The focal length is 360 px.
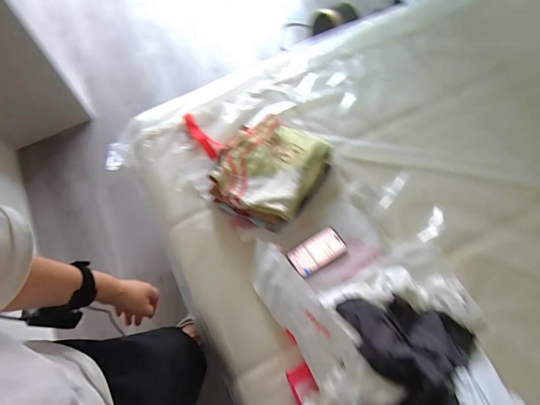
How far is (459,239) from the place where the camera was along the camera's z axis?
95.0 cm

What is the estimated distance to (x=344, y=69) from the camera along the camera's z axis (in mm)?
1247

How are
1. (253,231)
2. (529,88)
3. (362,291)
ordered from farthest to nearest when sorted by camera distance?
(529,88)
(253,231)
(362,291)

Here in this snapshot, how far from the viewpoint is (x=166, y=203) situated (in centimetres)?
104.6

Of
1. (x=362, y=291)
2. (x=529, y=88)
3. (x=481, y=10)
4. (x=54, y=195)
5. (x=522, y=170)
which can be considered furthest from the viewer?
(x=54, y=195)

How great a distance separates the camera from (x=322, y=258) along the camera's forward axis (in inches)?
36.06

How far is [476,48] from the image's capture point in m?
1.295

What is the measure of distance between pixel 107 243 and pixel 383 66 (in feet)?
4.202

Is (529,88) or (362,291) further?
(529,88)

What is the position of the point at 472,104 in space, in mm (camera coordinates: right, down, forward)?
(672, -326, 1179)

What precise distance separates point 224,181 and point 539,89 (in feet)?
3.522

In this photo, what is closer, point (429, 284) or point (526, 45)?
point (429, 284)

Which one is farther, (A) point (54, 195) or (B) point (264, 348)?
(A) point (54, 195)

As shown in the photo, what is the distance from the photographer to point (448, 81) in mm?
1237

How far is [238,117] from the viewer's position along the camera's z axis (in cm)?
117.8

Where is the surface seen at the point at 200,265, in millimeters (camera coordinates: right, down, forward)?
(-181, 163, 921)

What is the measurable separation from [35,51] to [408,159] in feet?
5.003

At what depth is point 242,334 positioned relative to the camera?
86.0 centimetres

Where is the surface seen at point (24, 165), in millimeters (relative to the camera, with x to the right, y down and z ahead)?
(-1173, -179, 1698)

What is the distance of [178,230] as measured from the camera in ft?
3.245

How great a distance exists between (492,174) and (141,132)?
1081mm

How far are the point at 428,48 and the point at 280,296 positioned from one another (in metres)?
1.101

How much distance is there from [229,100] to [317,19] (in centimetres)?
74.5
